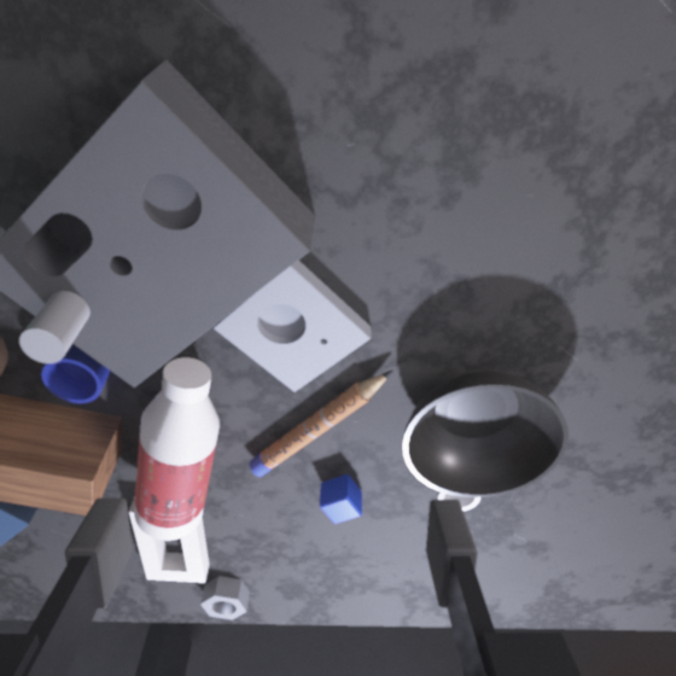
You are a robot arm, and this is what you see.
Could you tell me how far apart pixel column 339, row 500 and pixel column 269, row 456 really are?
6.5 cm
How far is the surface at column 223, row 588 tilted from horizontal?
90 deg
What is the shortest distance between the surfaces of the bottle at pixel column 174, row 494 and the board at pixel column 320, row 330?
2.4 cm
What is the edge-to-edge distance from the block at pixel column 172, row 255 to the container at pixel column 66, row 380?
2.8 cm
